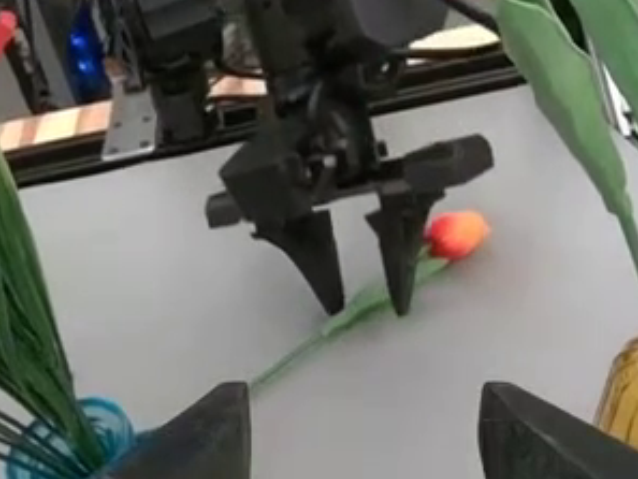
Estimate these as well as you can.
Nearer to camera: the spot at pixel (168, 185), or the spot at pixel (398, 437)?
(a) the spot at pixel (168, 185)
(b) the spot at pixel (398, 437)
b
Quick one: depth of the spot at pixel (273, 441)?
(a) 1049 mm
(b) 639 mm
(c) 1724 mm
(d) 389 mm
d
camera to the spot at pixel (196, 297) distance pls
(a) 499 mm
(b) 246 mm
(c) 1012 mm
a
Is distance camera to the spot at pixel (119, 392) smaller than 790 mm?
(a) No
(b) Yes
b
I'd like to know which is nearer the camera: the spot at pixel (557, 452) or the spot at pixel (377, 76).
(a) the spot at pixel (557, 452)
(b) the spot at pixel (377, 76)
a
